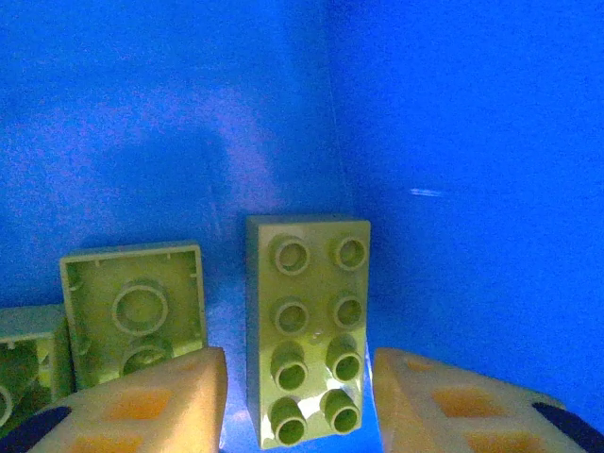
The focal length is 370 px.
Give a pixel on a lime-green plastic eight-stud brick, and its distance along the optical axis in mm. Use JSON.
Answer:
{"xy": [307, 322], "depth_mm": 98}

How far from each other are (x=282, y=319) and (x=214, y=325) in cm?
2.5

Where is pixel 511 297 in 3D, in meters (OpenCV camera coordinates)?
(0.041, 0.013, 0.070)

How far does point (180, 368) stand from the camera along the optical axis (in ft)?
0.26

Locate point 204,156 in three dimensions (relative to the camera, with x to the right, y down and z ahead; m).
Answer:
(-0.026, -0.020, 0.105)

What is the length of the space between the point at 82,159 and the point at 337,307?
7.8 centimetres

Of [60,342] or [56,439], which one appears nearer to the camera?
[56,439]

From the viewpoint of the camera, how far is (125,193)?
0.328 ft

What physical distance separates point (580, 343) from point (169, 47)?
0.11 m

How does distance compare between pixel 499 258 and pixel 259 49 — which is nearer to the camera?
pixel 499 258

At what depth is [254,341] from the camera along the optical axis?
0.343 ft

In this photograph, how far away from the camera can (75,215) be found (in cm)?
9.7

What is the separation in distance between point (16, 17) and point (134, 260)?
6.4cm

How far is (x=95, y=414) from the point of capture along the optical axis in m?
0.06

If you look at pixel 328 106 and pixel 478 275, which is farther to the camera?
pixel 328 106

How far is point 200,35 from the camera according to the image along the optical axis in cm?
10.0

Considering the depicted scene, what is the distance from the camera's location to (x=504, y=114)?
0.07m

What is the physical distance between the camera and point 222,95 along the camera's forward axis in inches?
4.09
